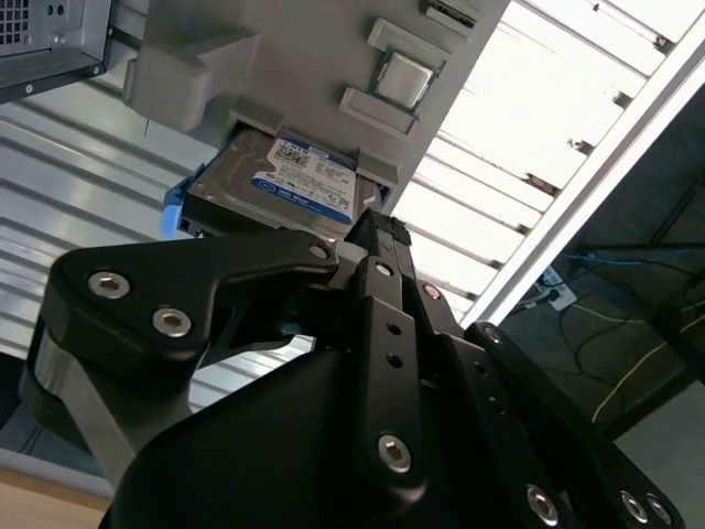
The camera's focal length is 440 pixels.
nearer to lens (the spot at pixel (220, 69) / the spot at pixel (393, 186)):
spot at pixel (220, 69)
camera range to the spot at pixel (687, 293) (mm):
1356
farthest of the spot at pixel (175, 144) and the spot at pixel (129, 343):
spot at pixel (175, 144)
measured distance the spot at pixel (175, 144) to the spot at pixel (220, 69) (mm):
137
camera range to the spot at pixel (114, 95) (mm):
330
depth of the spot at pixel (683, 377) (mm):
1571
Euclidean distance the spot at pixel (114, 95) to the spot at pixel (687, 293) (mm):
1626
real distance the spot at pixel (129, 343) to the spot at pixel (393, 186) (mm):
262
